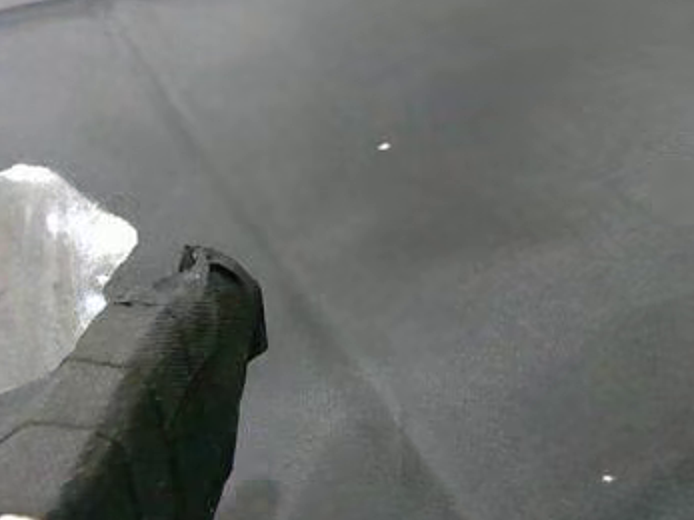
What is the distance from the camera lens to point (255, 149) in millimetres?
207

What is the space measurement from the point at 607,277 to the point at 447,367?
43 millimetres

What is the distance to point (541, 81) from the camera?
0.224 m

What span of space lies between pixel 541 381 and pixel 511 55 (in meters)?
0.117

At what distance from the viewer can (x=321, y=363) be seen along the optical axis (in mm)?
158

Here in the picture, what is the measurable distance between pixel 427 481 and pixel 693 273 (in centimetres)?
7.8

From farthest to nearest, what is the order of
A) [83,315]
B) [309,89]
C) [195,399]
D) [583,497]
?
[309,89]
[83,315]
[583,497]
[195,399]

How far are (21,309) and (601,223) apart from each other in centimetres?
12.4

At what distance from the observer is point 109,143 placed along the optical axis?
0.688 feet

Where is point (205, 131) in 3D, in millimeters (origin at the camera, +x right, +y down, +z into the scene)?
(-36, -33, 213)

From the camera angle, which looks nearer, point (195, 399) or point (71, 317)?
point (195, 399)

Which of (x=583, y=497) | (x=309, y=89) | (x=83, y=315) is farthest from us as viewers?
(x=309, y=89)

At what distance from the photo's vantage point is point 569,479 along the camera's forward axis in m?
0.140

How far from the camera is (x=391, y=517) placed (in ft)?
0.444

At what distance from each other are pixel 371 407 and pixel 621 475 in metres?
0.046

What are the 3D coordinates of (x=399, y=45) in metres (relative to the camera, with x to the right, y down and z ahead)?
(0.016, -0.064, 0.240)

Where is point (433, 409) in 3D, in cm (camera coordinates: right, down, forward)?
(1.6, 2.7, 15.1)

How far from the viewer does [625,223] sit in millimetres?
183

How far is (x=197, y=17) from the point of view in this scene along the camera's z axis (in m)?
0.254

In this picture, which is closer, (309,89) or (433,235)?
(433,235)

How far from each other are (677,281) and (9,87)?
0.180 m

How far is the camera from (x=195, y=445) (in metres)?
0.087
